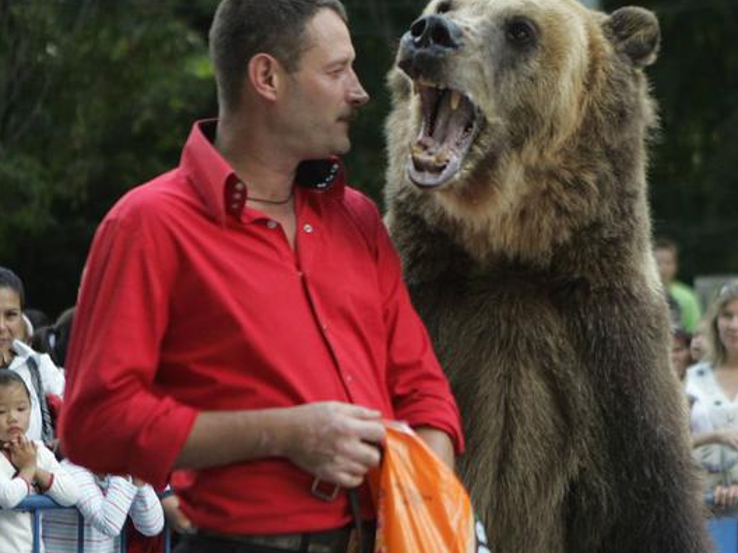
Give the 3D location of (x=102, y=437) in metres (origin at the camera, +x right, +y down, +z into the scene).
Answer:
(-0.50, 0.30, 6.50)

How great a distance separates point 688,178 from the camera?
162 feet

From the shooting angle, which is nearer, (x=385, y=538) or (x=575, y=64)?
(x=385, y=538)

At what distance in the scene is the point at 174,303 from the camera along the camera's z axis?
6718 mm

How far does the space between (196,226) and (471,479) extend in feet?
5.84

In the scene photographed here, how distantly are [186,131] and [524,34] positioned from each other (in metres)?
34.4

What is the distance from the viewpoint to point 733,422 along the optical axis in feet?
52.4

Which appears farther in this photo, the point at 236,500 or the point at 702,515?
the point at 702,515

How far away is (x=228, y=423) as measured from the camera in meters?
6.52

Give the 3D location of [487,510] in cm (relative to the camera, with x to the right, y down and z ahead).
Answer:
(28, 56, 833)

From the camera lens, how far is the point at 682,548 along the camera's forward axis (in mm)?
8309

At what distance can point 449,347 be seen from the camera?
8.55 metres

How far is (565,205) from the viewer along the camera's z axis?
8.53 m

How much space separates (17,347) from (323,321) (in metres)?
7.05

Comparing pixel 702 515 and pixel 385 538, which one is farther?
pixel 702 515

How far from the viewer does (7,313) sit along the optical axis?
44.7 ft

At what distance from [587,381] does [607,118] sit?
76 centimetres

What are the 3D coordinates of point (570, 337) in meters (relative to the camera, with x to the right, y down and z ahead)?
(0.49, 0.15, 8.44)

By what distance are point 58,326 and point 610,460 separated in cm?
847

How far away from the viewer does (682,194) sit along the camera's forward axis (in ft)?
155

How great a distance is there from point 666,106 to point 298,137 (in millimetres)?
41115

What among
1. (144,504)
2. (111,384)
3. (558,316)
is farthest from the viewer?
(144,504)

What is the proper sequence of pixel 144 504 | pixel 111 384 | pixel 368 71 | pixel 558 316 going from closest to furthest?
pixel 111 384 → pixel 558 316 → pixel 144 504 → pixel 368 71
